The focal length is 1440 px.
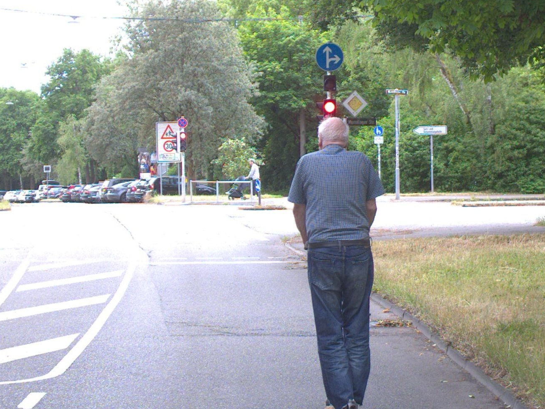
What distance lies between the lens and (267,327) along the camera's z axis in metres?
14.9

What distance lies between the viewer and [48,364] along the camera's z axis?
1186 cm

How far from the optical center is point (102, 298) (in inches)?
723

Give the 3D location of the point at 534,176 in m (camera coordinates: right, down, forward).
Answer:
(11.08, -1.17, 60.62)

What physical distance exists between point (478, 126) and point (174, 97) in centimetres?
1535

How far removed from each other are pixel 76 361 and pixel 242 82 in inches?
2297

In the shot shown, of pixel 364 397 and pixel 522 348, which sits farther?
pixel 522 348

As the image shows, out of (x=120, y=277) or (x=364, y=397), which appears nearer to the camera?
(x=364, y=397)

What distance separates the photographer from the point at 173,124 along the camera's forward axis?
7146 cm

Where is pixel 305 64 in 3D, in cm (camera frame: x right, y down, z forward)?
(181, -763, 7907)

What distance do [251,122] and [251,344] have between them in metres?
57.1

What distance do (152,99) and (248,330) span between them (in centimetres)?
5651

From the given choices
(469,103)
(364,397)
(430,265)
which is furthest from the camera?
(469,103)

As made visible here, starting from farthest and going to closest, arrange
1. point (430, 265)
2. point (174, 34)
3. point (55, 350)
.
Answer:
1. point (174, 34)
2. point (430, 265)
3. point (55, 350)

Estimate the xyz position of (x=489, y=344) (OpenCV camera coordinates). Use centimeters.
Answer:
(174, 112, 1149)

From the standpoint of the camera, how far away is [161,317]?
52.4 ft

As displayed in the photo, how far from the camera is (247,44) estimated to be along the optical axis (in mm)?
71801

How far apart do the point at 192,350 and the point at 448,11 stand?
13.7 metres

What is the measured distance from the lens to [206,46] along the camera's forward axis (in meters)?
68.8

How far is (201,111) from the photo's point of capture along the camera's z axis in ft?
229

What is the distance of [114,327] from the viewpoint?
14888 mm

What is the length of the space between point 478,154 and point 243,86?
1352 cm

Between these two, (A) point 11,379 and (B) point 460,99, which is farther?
(B) point 460,99
